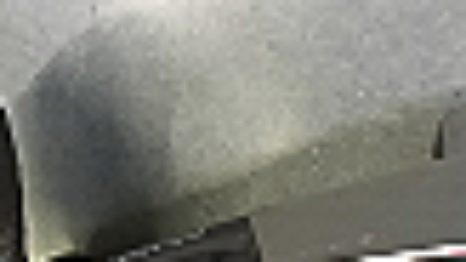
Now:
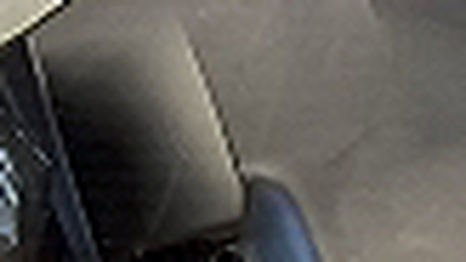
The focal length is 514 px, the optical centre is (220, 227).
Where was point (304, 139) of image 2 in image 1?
out of view
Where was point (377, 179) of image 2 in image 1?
out of view
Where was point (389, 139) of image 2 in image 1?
out of view
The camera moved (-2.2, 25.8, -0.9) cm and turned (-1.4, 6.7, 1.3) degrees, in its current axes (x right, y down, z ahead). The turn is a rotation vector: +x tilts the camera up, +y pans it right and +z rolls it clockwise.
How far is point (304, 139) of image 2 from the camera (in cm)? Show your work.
In image 1: out of view, so can't triangulate
Depth ≈ 35.5 cm
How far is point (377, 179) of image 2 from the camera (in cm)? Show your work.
In image 1: out of view, so can't triangulate
Depth ≈ 34.1 cm
